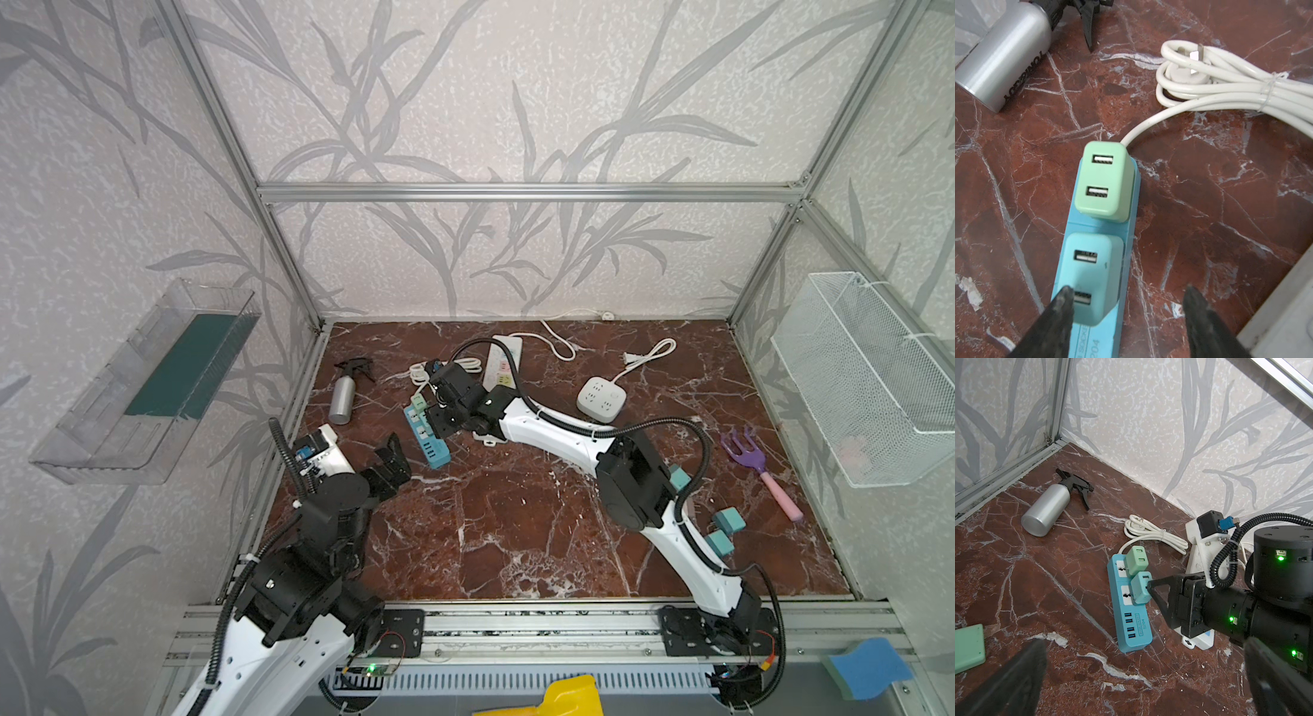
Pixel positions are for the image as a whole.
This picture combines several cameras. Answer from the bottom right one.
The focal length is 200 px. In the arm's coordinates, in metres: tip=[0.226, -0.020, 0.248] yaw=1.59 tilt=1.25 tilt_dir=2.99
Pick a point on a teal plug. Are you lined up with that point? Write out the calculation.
Teal plug: at (1140, 588)
Going straight down, the gripper lands at: (1053, 706)
Offset right in the image ≈ 0.085 m
Offset up in the image ≈ 0.138 m
Image right, in the arm's axes = (cos(yaw), sin(yaw)) = (cos(1.59), sin(1.59)) = (-0.019, 1.000)
Image up, in the arm's axes = (-sin(yaw), cos(yaw)) = (-1.000, -0.019)
Move = offset right × image right + offset up × image up = 0.085 × (-0.019, 1.000) + 0.138 × (-1.000, -0.019) = (-0.140, 0.082) m
New position = tip + move = (0.226, -0.020) + (-0.140, 0.082) = (0.086, 0.062) m
Length of the move = √((-0.140)² + 0.082²) = 0.162 m
Lined up (within 0.02 m)? 0.162 ≥ 0.02, so no
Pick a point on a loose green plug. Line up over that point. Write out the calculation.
Loose green plug: at (956, 652)
Going straight down, the gripper lands at: (1053, 706)
Offset right in the image ≈ -0.119 m
Offset up in the image ≈ 0.039 m
Image right, in the arm's axes = (cos(yaw), sin(yaw)) = (cos(1.59), sin(1.59)) = (-0.019, 1.000)
Image up, in the arm's axes = (-sin(yaw), cos(yaw)) = (-1.000, -0.019)
Move = offset right × image right + offset up × image up = -0.119 × (-0.019, 1.000) + 0.039 × (-1.000, -0.019) = (-0.037, -0.120) m
New position = tip + move = (0.226, -0.020) + (-0.037, -0.120) = (0.189, -0.140) m
Length of the move = √((-0.037)² + (-0.120)²) = 0.126 m
Lined up already (within 0.02 m)? 0.126 ≥ 0.02, so no
